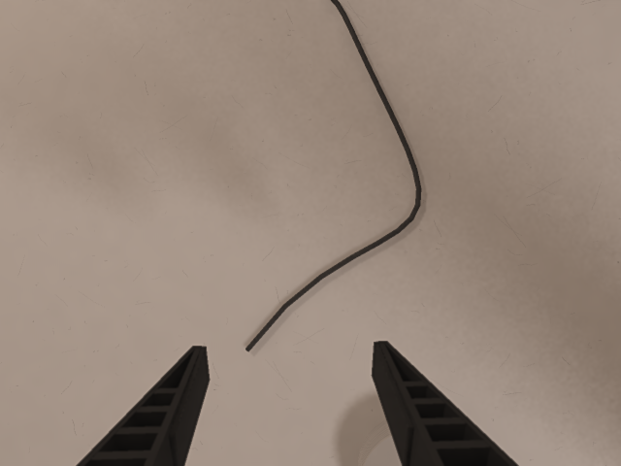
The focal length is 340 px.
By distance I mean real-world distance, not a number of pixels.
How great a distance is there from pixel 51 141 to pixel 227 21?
15.3 centimetres

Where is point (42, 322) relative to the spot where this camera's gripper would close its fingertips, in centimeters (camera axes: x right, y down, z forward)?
(-18.5, 1.5, 10.4)

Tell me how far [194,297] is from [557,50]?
27.9 centimetres

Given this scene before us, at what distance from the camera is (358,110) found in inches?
8.96

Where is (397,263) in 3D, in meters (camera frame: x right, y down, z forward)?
(0.055, 0.020, 0.222)

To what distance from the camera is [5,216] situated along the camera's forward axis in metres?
0.243

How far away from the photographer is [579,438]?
0.694 feet

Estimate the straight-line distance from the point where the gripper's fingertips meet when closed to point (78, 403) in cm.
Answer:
19.7

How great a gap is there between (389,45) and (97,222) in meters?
0.233

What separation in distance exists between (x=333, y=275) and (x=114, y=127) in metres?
0.186

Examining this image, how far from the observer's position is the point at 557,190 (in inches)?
8.56

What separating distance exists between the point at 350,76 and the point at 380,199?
0.084 metres

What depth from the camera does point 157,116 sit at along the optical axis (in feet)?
0.778

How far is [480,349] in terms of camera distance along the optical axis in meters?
0.217

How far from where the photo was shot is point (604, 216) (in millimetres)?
215

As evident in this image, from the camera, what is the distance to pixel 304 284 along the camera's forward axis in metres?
0.226

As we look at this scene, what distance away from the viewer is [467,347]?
0.218 metres

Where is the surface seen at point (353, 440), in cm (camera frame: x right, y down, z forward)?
(2.7, 13.2, 22.0)

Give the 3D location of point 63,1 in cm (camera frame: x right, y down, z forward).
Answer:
(-18.2, -17.0, 24.5)

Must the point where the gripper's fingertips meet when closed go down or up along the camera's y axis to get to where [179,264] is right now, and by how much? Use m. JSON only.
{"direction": "up", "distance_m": 0.028}

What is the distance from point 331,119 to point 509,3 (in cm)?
13.2
